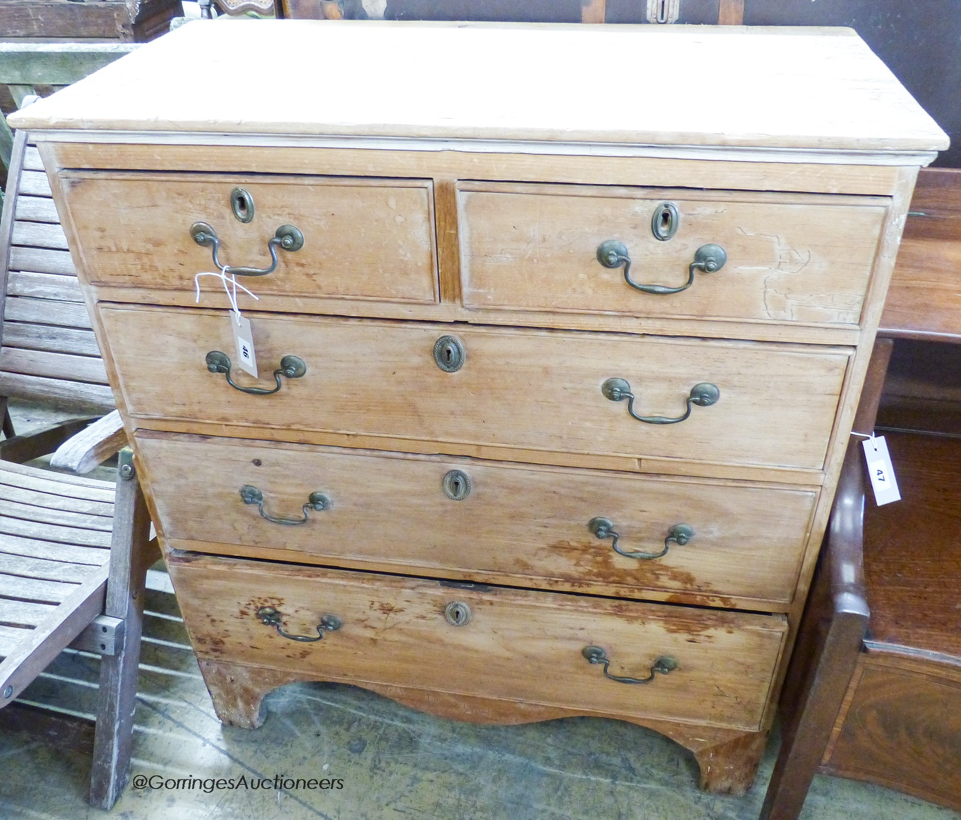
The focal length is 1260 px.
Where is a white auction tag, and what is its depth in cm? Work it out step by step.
Pixel: (880, 470)
Edges: (873, 438), (889, 503)
Size in pixels = √((889 − 873)² + (503 − 438)²) = 67 px
Real size ≈ 7.3 cm
Distance from the camera = focal length × real size ÷ size in pixels = 1260 × 7.3 ÷ 67 = 137.3 cm
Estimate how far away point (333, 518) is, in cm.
146.5
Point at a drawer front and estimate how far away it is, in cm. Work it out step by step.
Pixel: (487, 387)
Edges: (112, 353), (833, 410)
Size in pixels = √((833 − 112)² + (410 − 353)²) = 723 px
Real size ≈ 75.7 cm
Distance from the camera = focal length × real size ÷ size in pixels = 1260 × 75.7 ÷ 723 = 131.9 cm
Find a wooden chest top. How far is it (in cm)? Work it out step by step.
Pixel: (507, 88)
Edges: (16, 114), (945, 134)
Size in pixels = √((945 − 16)² + (134 − 114)²) = 929 px
Real size ≈ 93.6 cm
Distance from the camera = focal length × real size ÷ size in pixels = 1260 × 93.6 ÷ 929 = 126.9 cm
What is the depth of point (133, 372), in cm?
138.4
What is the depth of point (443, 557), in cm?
147.3
